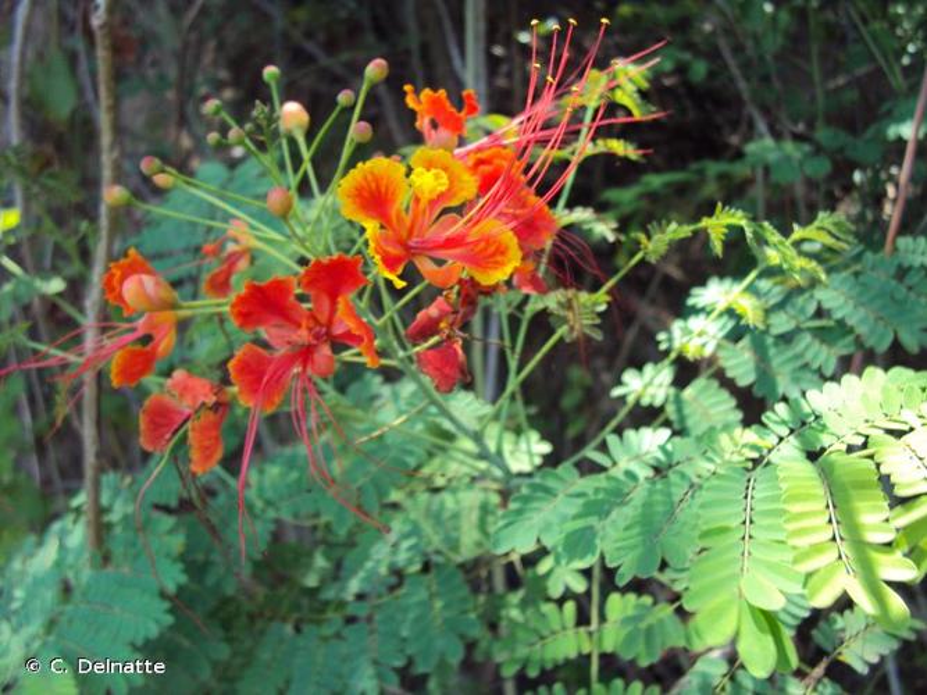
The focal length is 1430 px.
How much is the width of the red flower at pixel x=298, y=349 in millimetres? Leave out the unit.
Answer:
42
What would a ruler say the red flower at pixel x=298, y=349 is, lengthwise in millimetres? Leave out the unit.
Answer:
88
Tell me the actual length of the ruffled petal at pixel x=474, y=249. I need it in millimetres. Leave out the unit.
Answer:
31
